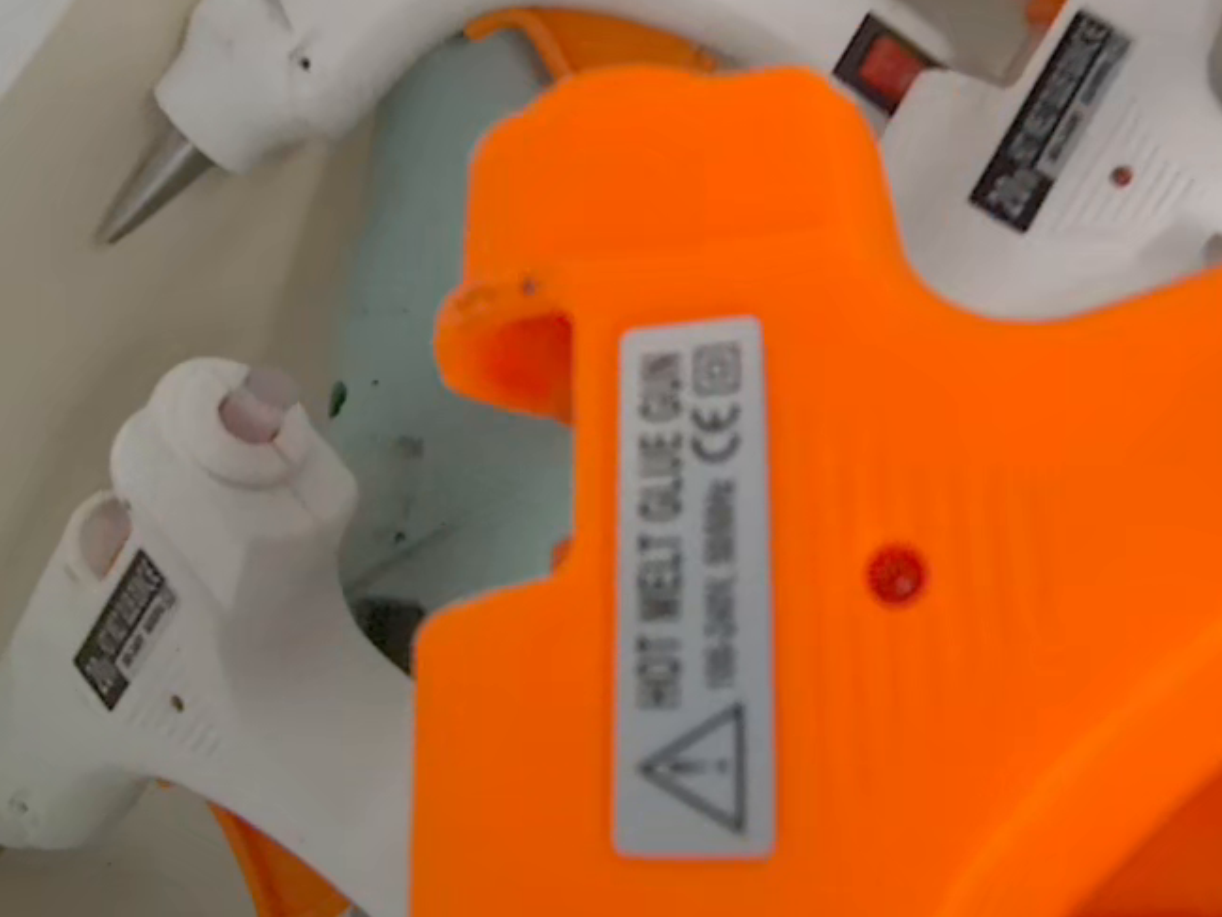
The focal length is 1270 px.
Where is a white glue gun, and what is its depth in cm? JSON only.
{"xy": [189, 667], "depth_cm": 16.4}
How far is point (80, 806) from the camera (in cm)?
18.7
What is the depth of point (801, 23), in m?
0.17
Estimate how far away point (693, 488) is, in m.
0.07
